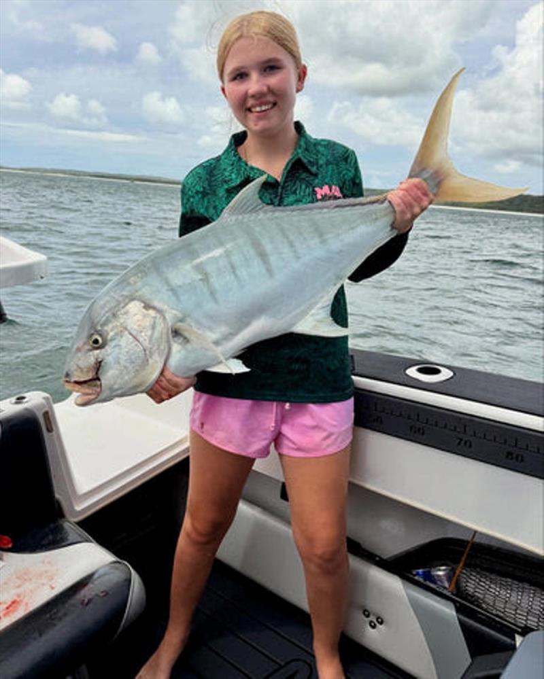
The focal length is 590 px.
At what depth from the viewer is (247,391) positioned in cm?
128

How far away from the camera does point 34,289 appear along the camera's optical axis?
7.25m

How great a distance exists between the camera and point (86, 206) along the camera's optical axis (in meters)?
16.1

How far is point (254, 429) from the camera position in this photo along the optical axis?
132 cm

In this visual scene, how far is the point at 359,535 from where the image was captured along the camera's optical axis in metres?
1.85

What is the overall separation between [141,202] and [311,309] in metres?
18.5

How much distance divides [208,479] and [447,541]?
761mm

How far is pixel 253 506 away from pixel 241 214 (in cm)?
117

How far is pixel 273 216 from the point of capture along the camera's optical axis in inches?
43.1

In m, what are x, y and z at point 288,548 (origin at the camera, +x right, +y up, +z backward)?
(0.05, -0.65, -1.83)

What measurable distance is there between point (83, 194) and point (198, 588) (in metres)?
19.9

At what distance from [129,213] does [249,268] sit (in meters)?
15.2

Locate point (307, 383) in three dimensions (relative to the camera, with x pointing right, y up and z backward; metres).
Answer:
(0.08, -0.10, -1.27)

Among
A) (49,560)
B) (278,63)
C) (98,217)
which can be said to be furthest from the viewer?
(98,217)

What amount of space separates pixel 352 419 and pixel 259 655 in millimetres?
832

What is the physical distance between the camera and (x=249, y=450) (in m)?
1.34

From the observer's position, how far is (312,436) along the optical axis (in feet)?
4.28

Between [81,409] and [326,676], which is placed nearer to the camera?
[326,676]

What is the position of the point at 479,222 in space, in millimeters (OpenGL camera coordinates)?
(7050, 3969, -20000)

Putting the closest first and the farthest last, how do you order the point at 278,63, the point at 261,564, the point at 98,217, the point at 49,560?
the point at 278,63 < the point at 49,560 < the point at 261,564 < the point at 98,217

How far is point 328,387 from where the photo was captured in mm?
1288

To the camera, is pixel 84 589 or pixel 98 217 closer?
pixel 84 589

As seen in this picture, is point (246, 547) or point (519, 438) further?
point (246, 547)
